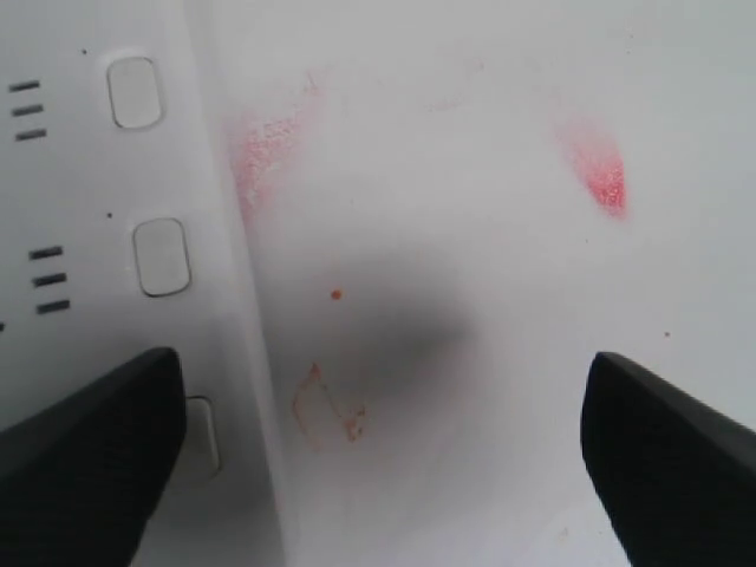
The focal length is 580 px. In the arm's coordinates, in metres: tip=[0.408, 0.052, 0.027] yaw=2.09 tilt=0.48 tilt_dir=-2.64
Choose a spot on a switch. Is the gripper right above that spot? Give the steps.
Switch: pixel (158, 239)
Going straight down, the gripper lands at: (377, 398)
Error right in the picture: about -0.052 m
Error up in the picture: about 0.039 m
Picture right, in the arm's axes = (cos(yaw), sin(yaw)) = (cos(2.09), sin(2.09)) = (-0.496, 0.868)
Picture up, in the arm's axes = (-sin(yaw), cos(yaw)) = (-0.868, -0.496)
Move = error right * picture right + error up * picture up = -0.052 * (-0.496, 0.868) + 0.039 * (-0.868, -0.496) = (-0.008, -0.064) m
Target = tip + move = (0.408, 0.052) + (-0.008, -0.064) = (0.400, -0.012) m
Distance to move = sqrt((-0.008)^2 + (-0.064)^2) = 0.064 m
Lined up (within 0.02 m)? 0.064 >= 0.02, so no
